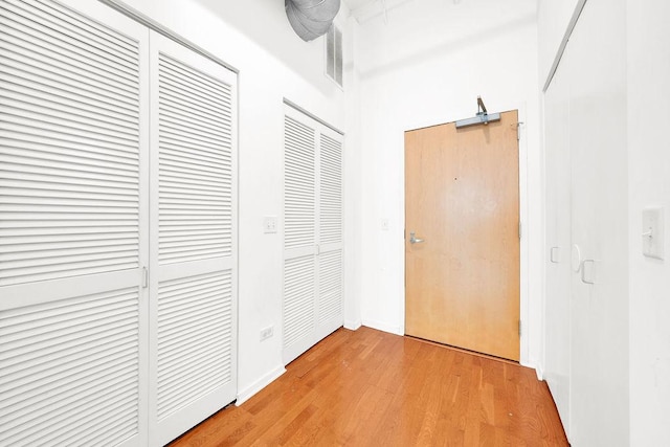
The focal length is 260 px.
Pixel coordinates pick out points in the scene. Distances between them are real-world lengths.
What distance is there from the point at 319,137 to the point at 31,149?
6.13 ft

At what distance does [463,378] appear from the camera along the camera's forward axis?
1938mm

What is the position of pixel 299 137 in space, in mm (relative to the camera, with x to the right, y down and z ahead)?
(-302, -740, 2209)

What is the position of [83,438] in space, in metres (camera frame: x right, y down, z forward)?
(-1.04, 0.88, 1.06)

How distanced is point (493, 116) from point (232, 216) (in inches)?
88.1

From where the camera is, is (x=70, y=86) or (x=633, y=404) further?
(x=70, y=86)

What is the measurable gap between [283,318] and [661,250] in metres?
1.98

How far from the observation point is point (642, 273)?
0.67 meters

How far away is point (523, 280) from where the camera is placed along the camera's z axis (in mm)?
2104

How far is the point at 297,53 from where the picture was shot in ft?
7.06

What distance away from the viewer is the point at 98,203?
3.62 feet

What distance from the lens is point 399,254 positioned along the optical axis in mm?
2680

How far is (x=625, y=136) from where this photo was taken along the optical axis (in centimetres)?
78

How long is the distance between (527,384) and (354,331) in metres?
1.49

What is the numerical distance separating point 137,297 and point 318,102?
2.06 metres

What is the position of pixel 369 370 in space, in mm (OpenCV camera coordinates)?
(273, 1174, 2053)

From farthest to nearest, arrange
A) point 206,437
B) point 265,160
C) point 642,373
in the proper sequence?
point 265,160 → point 206,437 → point 642,373

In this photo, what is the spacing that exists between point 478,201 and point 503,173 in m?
0.29

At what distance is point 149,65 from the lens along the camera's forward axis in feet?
4.12

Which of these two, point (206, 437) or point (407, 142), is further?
point (407, 142)

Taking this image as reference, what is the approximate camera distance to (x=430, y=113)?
99.0 inches

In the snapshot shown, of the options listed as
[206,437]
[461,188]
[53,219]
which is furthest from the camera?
[461,188]

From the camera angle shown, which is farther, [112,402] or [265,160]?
[265,160]
